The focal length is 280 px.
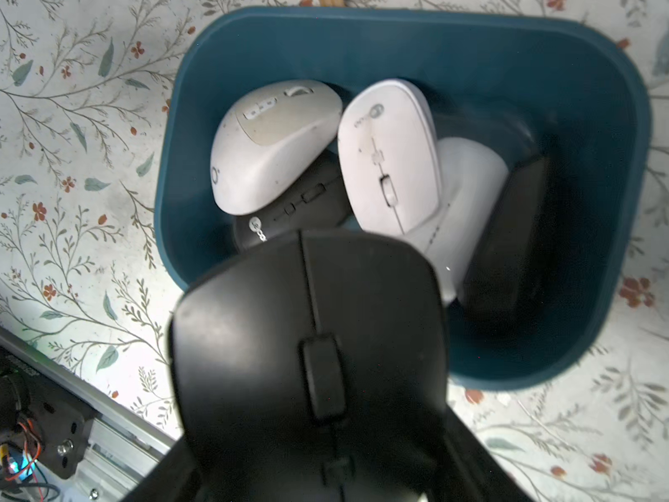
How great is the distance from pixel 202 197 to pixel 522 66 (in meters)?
0.21

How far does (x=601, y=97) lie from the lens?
13.5 cm

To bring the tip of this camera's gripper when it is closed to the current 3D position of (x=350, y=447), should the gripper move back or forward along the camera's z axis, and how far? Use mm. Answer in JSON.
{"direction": "back", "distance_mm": 33}

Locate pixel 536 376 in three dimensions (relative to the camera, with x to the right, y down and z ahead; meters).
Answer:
(0.093, 0.054, 0.132)

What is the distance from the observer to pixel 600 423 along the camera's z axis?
18.4cm

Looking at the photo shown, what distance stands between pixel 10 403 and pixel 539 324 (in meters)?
0.45

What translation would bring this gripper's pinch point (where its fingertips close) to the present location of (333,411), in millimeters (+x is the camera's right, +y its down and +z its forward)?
(0, -17, -35)

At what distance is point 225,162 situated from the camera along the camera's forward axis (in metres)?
0.18

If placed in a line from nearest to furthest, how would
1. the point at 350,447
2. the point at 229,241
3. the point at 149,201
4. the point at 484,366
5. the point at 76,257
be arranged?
the point at 350,447
the point at 484,366
the point at 229,241
the point at 149,201
the point at 76,257

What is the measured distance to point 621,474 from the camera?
182mm

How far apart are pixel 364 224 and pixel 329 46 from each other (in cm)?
10.1

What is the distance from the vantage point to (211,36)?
0.16 metres

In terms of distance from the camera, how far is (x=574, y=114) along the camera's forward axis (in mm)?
151

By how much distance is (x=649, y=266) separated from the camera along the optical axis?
176 millimetres

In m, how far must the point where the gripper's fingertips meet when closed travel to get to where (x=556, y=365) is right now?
0.11

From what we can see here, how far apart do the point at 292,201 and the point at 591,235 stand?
0.17m

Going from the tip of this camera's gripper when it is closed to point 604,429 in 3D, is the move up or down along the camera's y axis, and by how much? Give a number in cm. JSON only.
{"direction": "down", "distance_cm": 5.7}

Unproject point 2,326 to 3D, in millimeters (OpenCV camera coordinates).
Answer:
(-366, 78, 305)

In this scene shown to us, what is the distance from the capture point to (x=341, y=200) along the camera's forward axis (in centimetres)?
19.6

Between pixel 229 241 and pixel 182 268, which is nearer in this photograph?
pixel 182 268

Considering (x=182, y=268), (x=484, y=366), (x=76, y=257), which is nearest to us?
(x=484, y=366)

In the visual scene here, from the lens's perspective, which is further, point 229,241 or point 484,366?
point 229,241

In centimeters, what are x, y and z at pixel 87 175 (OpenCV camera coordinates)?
(-24.4, -6.9, 27.2)

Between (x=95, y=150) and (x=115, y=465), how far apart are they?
284 mm

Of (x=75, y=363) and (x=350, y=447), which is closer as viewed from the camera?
(x=350, y=447)

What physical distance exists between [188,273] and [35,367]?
26.9 centimetres

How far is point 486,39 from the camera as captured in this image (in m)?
0.14
